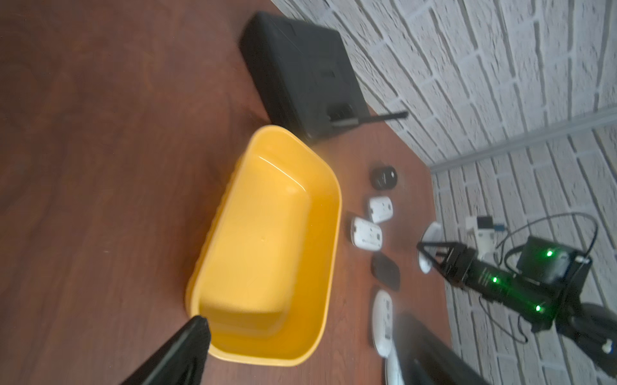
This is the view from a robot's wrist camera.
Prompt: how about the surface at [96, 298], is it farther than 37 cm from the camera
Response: no

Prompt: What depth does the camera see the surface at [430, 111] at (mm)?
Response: 682 mm

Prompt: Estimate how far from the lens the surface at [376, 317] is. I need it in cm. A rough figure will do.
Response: 42 cm

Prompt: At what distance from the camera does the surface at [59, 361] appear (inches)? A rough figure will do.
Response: 7 in

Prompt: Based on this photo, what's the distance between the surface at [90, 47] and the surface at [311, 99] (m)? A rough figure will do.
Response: 0.26 m

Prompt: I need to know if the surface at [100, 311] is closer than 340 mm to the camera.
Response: yes

